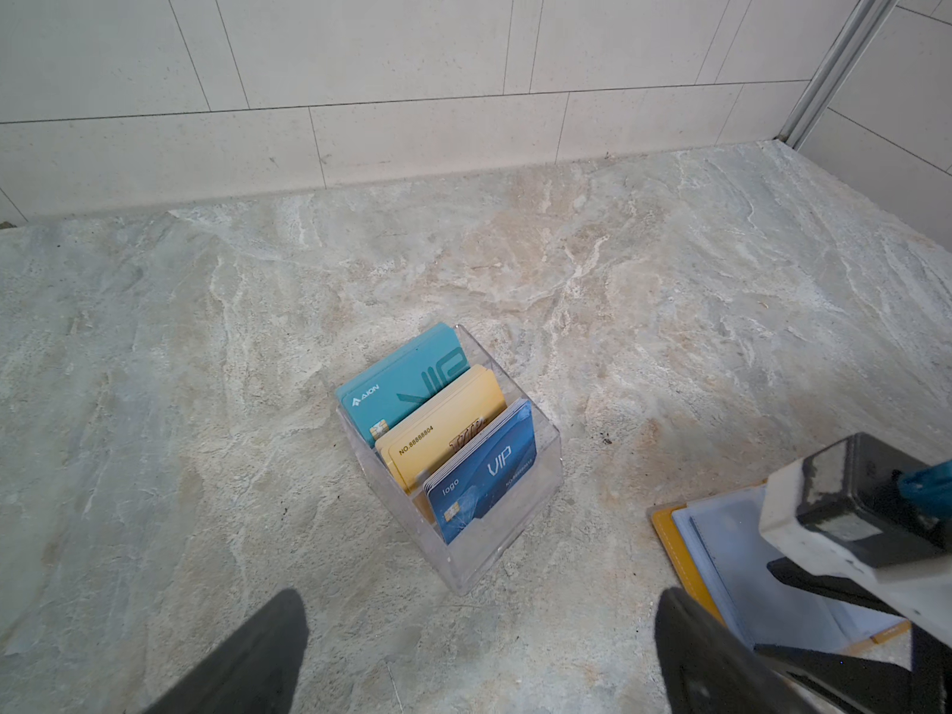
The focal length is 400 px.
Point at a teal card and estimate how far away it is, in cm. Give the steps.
Pixel: (403, 390)
Edges: (350, 421), (461, 348)
Apparent size = √((461 - 350)² + (421 - 348)²) = 133 px
Physical size ≈ 8.5 cm
Depth = focal length · physical size / apparent size = 400 · 8.5 / 133 = 25.6 cm
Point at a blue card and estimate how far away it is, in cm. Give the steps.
Pixel: (484, 476)
Edges: (435, 521), (533, 426)
Apparent size = √((533 - 435)² + (521 - 426)²) = 136 px
Physical size ≈ 8.8 cm
Depth = focal length · physical size / apparent size = 400 · 8.8 / 136 = 25.9 cm
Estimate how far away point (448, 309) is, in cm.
38.7
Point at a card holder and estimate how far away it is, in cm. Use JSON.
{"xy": [666, 531], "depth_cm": 27.4}
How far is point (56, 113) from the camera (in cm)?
38.3
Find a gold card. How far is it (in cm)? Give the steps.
Pixel: (447, 426)
Edges: (389, 470), (499, 385)
Apparent size = √((499 - 389)² + (470 - 385)²) = 139 px
Physical size ≈ 8.8 cm
Depth = focal length · physical size / apparent size = 400 · 8.8 / 139 = 25.3 cm
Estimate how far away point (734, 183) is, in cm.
58.8
